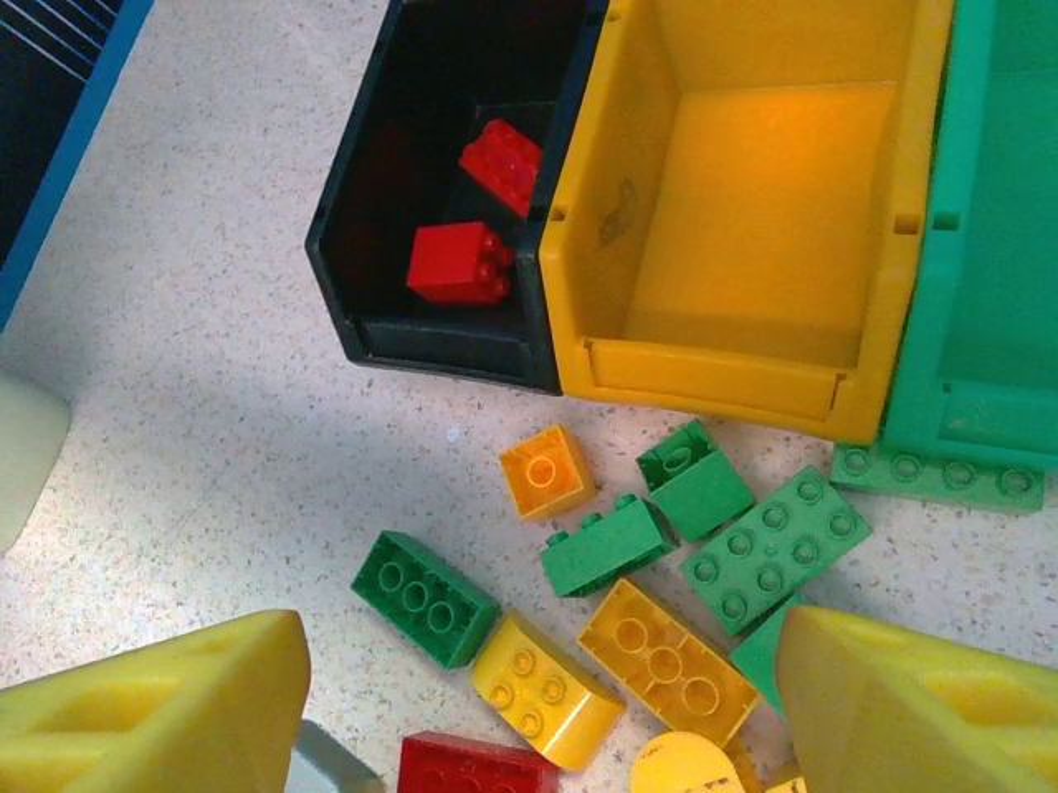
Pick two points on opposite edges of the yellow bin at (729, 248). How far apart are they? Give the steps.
Real size ≈ 12.1 cm
Edges: (562, 175), (921, 224)
Size in pixels = √((921 − 562)² + (224 − 175)²) = 362 px
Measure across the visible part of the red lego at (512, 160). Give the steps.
Real size ≈ 3.2 cm
Edges: (489, 189), (529, 141)
Size in pixels = √((529 − 489)² + (189 − 141)²) = 62 px
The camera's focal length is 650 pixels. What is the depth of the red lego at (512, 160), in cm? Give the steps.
Distance = focal length × real size / size in pixels = 650 × 3.2 / 62 = 33.5 cm
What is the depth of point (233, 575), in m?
0.361
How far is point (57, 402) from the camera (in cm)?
46.0
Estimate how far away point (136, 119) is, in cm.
53.9
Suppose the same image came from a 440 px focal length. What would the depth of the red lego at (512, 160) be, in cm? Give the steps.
Distance = focal length × real size / size in pixels = 440 × 3.2 / 62 = 22.7 cm
